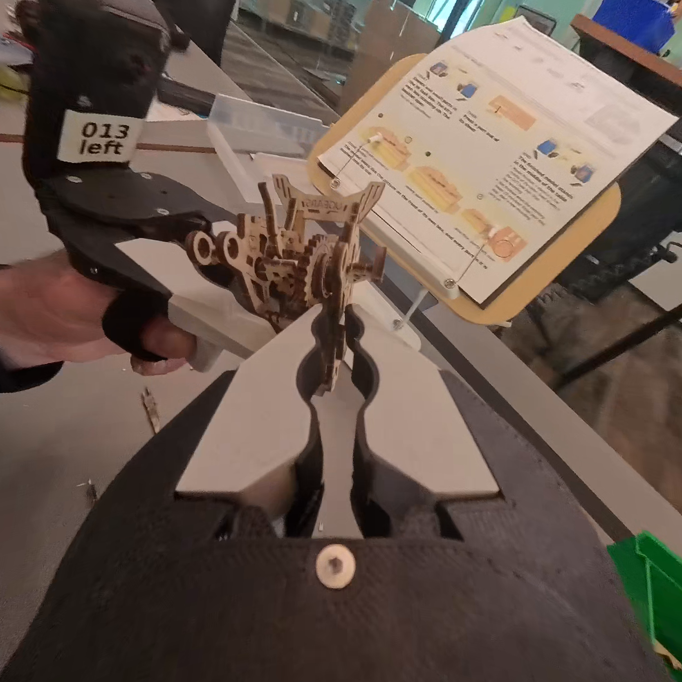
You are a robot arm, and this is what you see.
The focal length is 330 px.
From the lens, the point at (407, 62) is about 43.9 centimeters away.
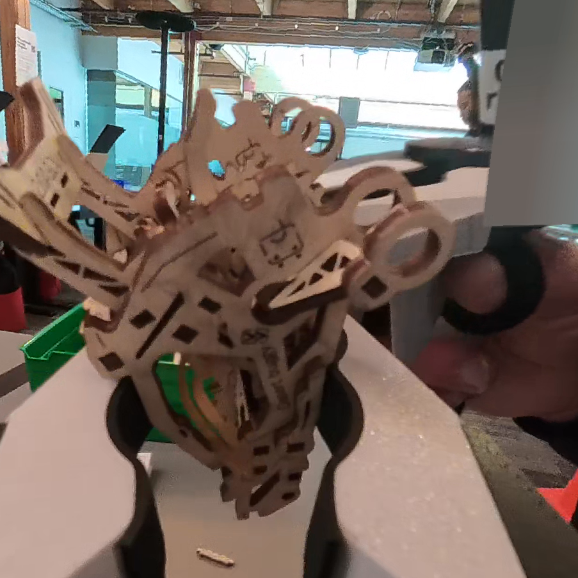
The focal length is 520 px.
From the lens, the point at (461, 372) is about 21.1 centimeters away.
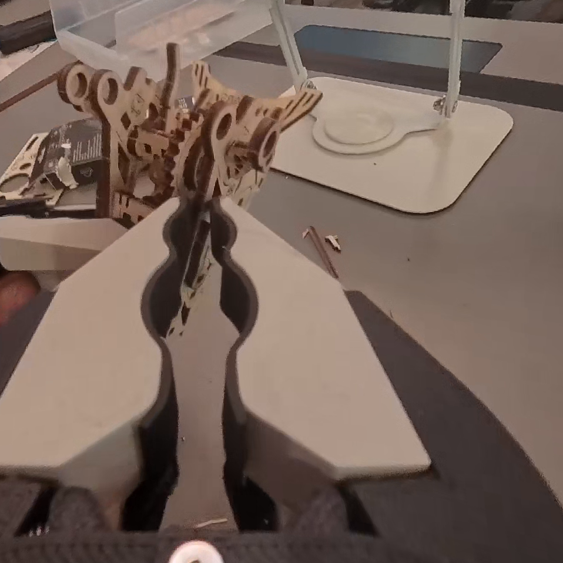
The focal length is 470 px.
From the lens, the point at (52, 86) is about 62.4 centimeters away.
